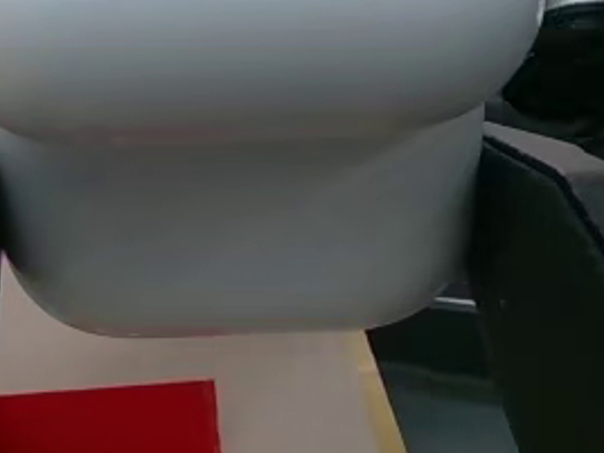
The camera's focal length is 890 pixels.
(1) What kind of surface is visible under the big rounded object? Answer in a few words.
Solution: A pale, flat surface
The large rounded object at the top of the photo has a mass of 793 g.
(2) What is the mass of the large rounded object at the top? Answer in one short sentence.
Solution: Its mass is 793 g.
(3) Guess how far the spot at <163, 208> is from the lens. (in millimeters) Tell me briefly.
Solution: Looks like 90 mm.
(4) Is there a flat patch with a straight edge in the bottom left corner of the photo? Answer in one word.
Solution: Yes
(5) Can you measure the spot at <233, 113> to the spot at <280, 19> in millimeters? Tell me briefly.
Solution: Roughly 10 mm.
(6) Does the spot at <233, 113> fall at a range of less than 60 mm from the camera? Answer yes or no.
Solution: no
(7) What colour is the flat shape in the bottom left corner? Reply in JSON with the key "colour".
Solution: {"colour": "red"}
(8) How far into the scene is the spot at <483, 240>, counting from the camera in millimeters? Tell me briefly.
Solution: That's 98 mm.
